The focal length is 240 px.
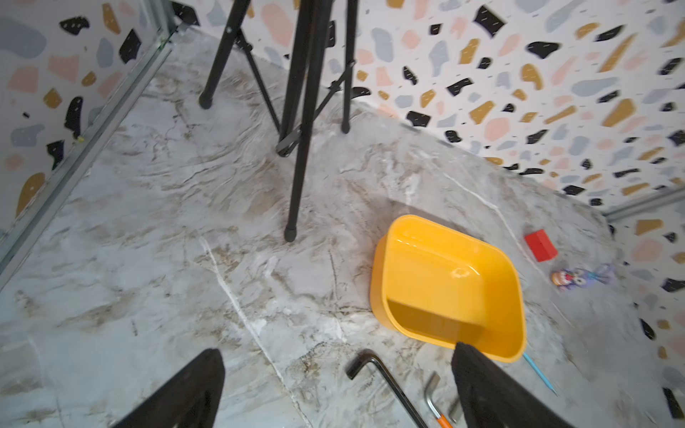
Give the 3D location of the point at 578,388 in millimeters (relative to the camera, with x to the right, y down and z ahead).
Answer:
(434, 278, 432)

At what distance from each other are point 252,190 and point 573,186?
802 millimetres

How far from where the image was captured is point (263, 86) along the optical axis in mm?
319

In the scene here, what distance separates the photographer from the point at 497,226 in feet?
1.67

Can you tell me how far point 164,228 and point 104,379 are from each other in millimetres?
157

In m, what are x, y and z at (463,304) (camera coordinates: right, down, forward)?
(0.213, 0.129, 0.409)

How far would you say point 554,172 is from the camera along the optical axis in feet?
2.00

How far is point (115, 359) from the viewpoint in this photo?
0.25m

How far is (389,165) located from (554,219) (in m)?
0.45

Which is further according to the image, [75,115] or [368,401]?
[75,115]

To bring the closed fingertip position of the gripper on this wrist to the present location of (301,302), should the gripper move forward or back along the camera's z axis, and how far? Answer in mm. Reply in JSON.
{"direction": "forward", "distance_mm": 235}

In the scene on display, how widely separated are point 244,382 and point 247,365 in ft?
0.05

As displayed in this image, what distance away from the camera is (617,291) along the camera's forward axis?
1.861ft

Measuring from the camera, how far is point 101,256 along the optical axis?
0.908 ft

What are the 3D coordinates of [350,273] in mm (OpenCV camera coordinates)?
(18, 73, 367)

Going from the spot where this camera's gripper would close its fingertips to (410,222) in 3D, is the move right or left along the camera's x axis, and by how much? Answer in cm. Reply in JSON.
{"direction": "right", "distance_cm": 11.0}

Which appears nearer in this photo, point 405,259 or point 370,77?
point 405,259

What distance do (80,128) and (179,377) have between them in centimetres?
47.0

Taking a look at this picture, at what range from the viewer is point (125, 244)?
0.29 meters

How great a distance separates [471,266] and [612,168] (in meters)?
0.48

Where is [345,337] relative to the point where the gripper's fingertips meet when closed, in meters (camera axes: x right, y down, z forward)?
(0.010, 0.098, 0.238)

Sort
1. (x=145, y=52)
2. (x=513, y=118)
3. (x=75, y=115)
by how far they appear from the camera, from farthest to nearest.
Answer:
(x=513, y=118) → (x=145, y=52) → (x=75, y=115)

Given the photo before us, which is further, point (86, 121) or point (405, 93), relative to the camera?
point (405, 93)

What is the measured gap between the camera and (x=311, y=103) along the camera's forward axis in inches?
8.95

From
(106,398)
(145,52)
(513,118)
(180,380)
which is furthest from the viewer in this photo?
(513,118)

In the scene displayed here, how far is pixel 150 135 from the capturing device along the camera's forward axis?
34.3 centimetres

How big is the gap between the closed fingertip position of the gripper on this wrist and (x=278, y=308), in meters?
0.24
